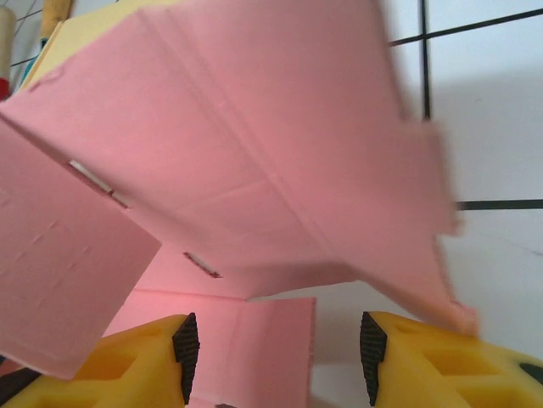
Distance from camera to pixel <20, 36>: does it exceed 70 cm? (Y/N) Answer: N
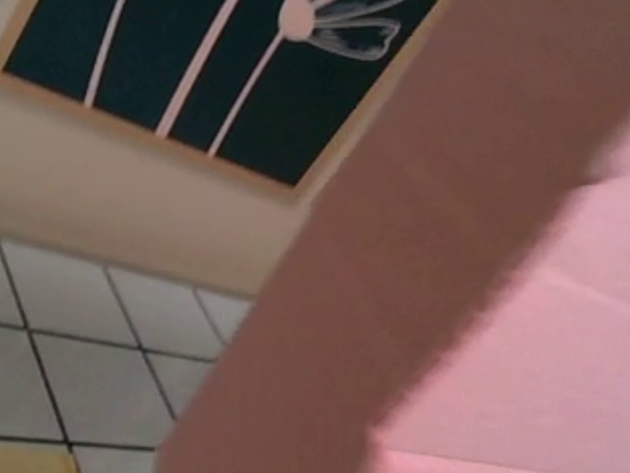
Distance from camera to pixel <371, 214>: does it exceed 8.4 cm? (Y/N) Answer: Y
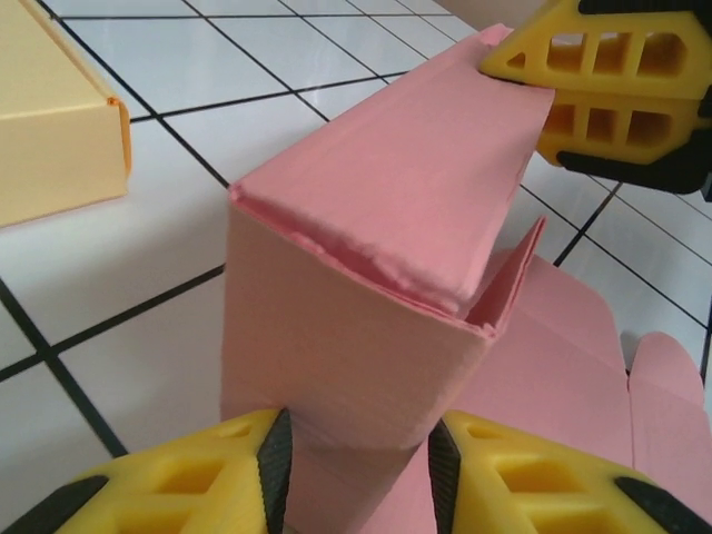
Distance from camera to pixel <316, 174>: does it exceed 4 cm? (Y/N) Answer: Y
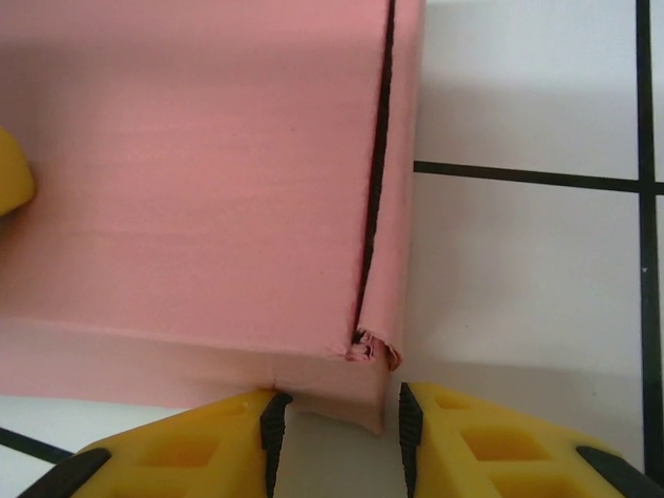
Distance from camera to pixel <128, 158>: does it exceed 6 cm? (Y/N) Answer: Y
